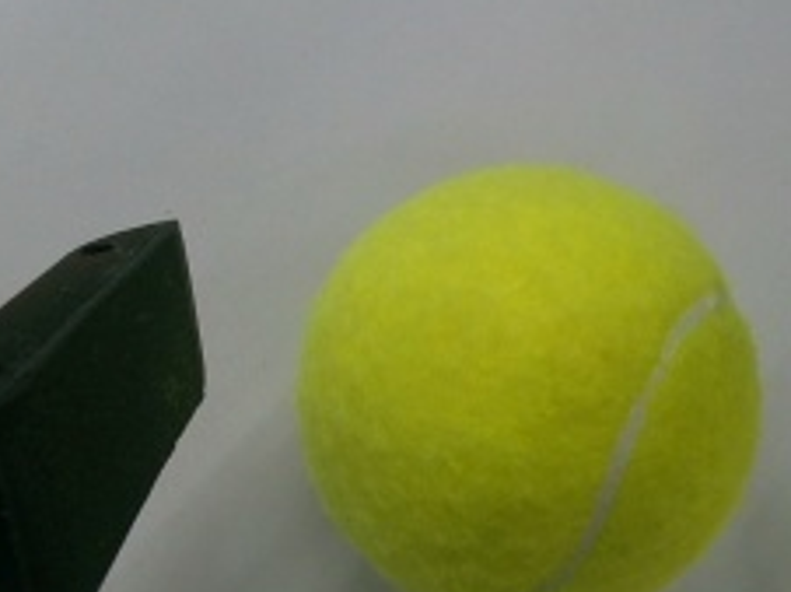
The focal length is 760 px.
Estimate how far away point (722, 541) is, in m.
0.143
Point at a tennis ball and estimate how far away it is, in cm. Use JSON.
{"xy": [530, 387], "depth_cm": 8.2}
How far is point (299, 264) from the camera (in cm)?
14.9
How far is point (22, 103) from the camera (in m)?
0.152
